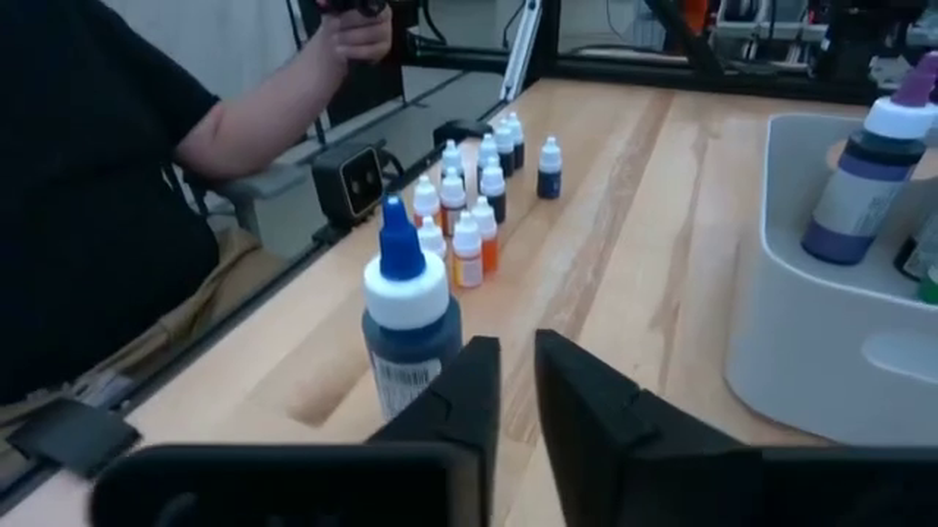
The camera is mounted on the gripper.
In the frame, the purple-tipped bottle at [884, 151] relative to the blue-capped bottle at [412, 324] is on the right.
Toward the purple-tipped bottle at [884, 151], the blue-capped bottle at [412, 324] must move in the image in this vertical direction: up.
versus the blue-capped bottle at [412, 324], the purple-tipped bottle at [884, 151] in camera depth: farther
